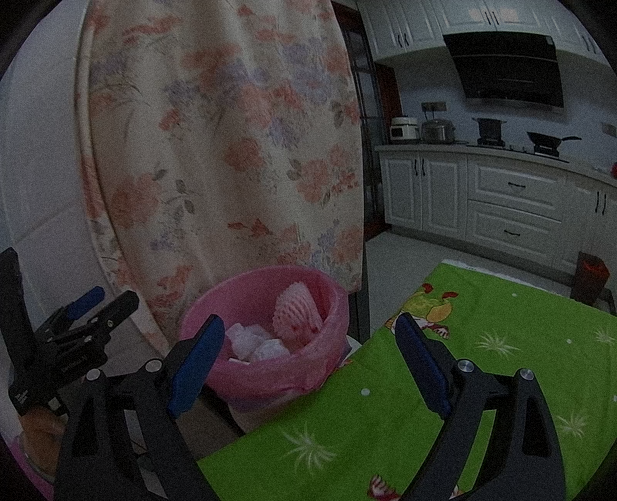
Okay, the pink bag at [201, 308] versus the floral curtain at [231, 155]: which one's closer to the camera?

the pink bag

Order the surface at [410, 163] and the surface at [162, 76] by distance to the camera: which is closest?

the surface at [162, 76]

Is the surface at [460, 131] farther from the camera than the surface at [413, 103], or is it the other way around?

the surface at [413, 103]

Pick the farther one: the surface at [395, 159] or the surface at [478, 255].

the surface at [395, 159]

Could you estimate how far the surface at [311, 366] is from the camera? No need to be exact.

roughly 0.2 metres

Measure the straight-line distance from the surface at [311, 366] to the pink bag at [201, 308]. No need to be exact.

roughly 0.2 metres

